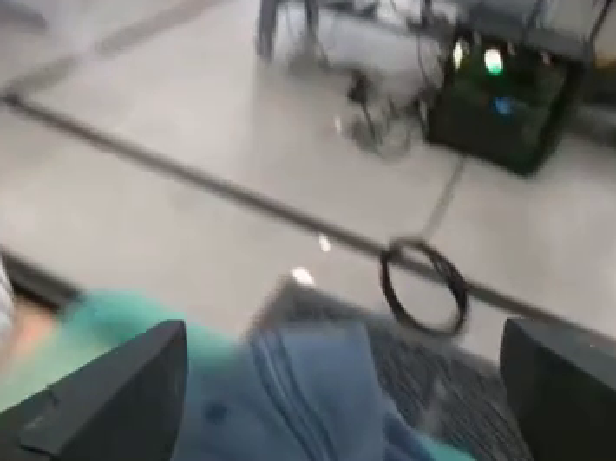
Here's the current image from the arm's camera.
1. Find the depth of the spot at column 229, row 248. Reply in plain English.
That's 174 centimetres.
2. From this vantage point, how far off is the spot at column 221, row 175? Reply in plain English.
It's about 201 centimetres away.
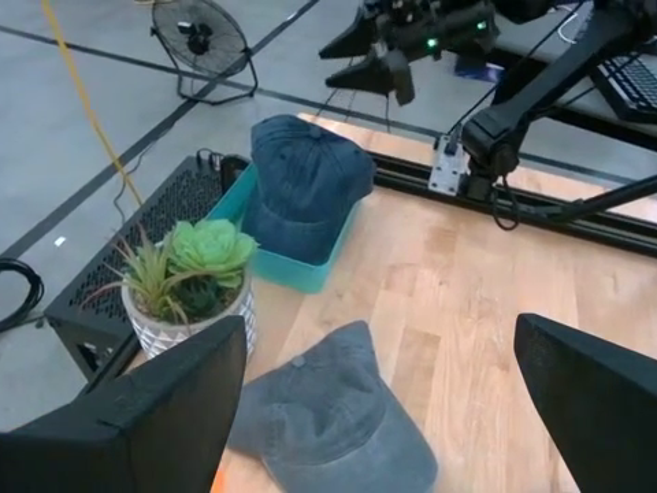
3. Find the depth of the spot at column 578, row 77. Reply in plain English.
That's 65 centimetres.
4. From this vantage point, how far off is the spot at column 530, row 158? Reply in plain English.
It's about 253 centimetres away.
